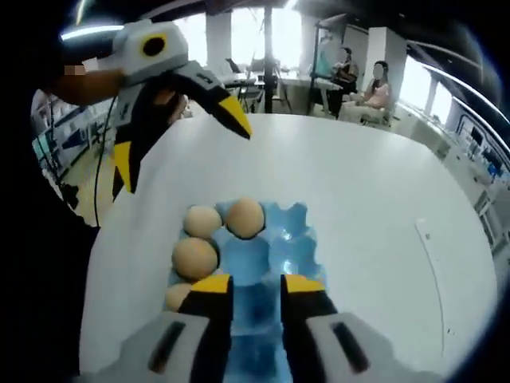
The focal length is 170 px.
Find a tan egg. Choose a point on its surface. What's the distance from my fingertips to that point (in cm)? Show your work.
Where the fingertips would meet: pixel (271, 264), depth ≈ 12.8 cm
Tan egg: pixel (245, 215), depth ≈ 16.9 cm
Ahead = object depth - fingertip depth = 16.9 - 12.8 = 4.1 cm
Right of the fingertips ≈ -2.4 cm
Down from the fingertips ≈ -3.5 cm
Distance = √(ahead² + right² + down²) = √(4.1² + (-2.4)² + (-3.5)²) = 5.9 cm
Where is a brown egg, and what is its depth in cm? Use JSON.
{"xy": [194, 257], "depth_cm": 12.8}
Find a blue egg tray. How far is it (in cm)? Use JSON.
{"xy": [282, 249], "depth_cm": 16.3}
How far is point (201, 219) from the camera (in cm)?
16.4
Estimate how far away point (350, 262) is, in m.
0.171
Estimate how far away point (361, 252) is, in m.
0.179
